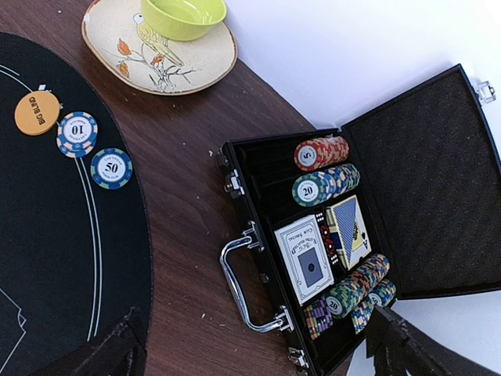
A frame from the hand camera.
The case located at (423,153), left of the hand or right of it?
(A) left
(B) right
B
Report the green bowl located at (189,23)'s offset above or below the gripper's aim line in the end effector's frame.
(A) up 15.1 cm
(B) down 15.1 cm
A
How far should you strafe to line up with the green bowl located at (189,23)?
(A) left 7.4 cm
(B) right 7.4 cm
A
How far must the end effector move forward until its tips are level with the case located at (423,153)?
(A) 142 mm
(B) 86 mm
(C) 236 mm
C
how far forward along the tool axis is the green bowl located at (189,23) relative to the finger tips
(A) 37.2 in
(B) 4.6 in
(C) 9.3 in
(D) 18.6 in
C
